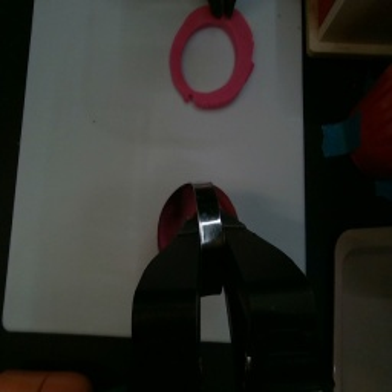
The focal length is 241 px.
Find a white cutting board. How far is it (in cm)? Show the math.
Pixel: (92, 171)
Endpoints: (19, 168), (303, 168)
Size in the image = 303 − 19 = 284 px
True size ≈ 25.0 cm
Distance = focal length × true size ÷ size in the image = 241 × 25.0 ÷ 284 = 21.2 cm
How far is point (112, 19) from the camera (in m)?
0.223
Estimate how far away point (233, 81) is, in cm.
21.4
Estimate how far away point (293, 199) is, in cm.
20.6
